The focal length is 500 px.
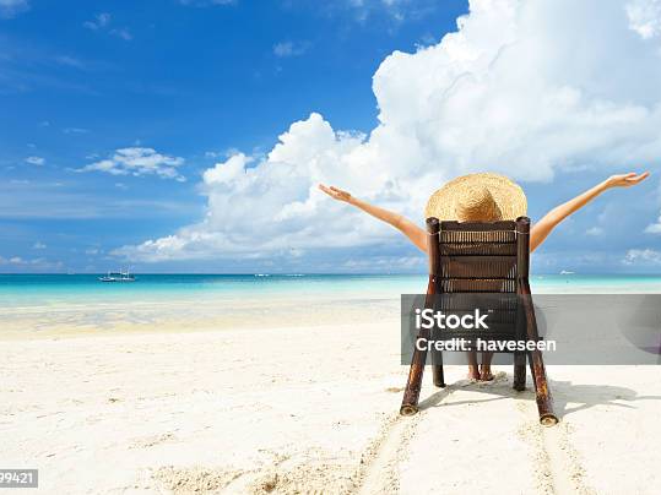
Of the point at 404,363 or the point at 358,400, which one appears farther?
the point at 404,363

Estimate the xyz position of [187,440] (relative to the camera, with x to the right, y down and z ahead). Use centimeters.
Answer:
(-108, 145, 378)

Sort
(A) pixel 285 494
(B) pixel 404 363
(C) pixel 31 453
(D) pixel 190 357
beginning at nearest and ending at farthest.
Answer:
(A) pixel 285 494 → (C) pixel 31 453 → (B) pixel 404 363 → (D) pixel 190 357

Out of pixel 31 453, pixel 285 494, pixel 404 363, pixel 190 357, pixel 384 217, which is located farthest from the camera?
pixel 190 357

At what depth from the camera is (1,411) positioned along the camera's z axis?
5.42 m

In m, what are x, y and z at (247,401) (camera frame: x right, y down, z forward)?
(-0.82, 1.51, 4.92)

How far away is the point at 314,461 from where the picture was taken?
10.7ft

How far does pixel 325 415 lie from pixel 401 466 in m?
1.22

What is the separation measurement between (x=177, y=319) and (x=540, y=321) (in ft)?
47.4

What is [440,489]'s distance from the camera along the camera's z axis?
2869 mm

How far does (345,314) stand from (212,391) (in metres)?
13.0

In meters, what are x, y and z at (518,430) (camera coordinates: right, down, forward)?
(1.40, 1.37, 3.72)

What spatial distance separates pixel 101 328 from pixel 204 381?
30.2ft

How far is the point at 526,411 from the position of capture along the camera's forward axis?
420 centimetres

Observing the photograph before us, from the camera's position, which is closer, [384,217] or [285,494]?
[285,494]

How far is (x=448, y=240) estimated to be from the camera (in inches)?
168

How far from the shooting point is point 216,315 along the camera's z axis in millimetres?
18416

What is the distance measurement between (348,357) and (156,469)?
552 cm

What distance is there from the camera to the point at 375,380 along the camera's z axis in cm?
600

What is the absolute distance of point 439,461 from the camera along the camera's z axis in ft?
10.6

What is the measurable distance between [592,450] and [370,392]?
2272 mm

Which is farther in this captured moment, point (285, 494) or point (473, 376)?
point (473, 376)

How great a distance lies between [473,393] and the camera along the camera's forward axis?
4.84 meters
